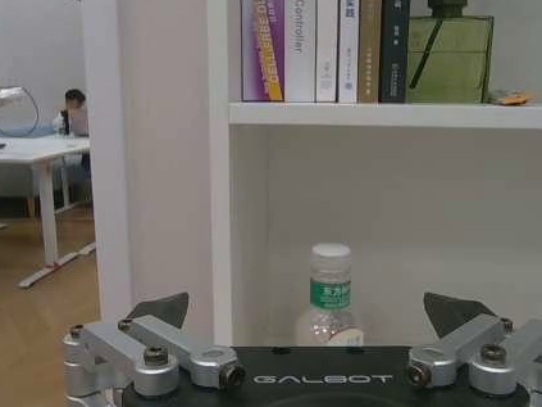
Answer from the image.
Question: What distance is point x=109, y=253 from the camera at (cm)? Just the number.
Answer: 76.7

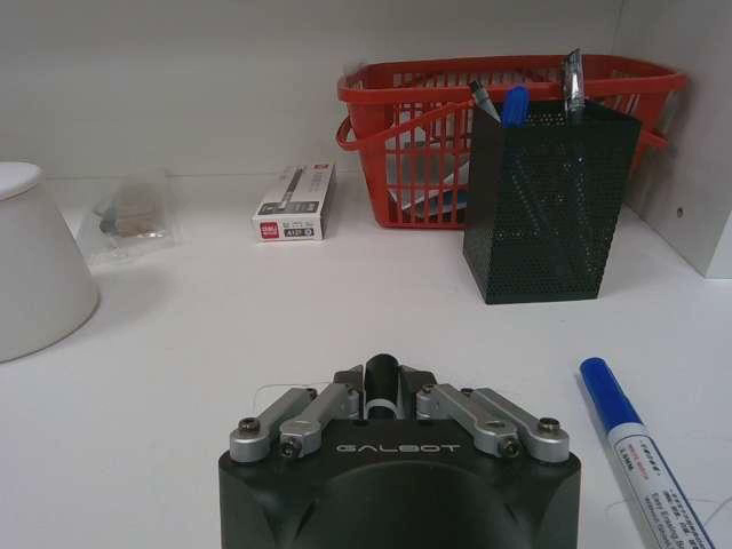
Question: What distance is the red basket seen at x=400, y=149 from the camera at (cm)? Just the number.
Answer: 33.3

